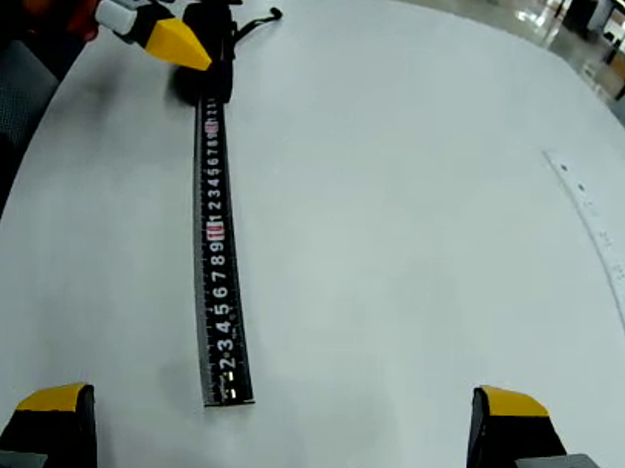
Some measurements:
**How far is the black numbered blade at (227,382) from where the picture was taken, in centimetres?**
14.8 cm

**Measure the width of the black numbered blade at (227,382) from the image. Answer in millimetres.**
23 mm

